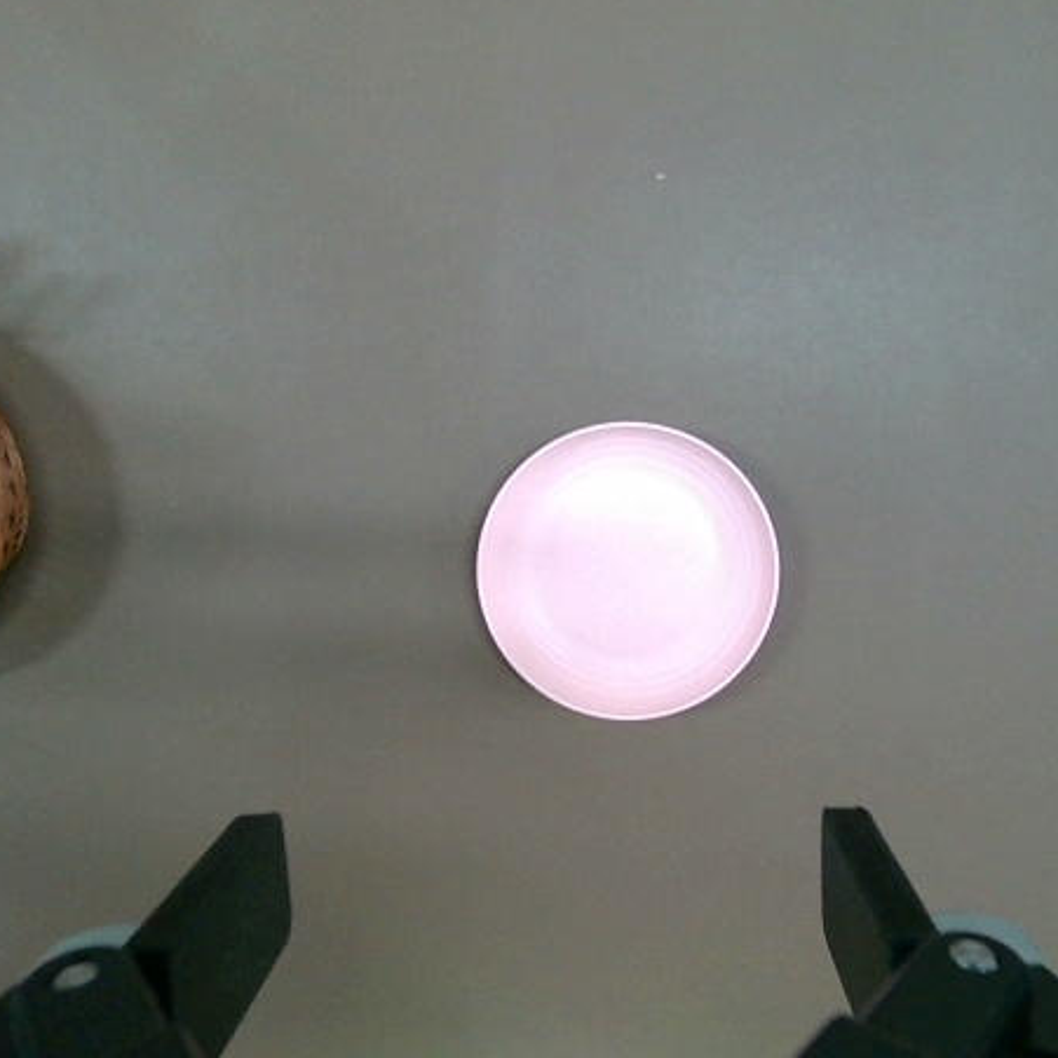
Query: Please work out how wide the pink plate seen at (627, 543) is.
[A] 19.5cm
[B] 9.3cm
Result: [A]
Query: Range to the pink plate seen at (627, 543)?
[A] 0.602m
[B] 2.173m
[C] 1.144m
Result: [A]
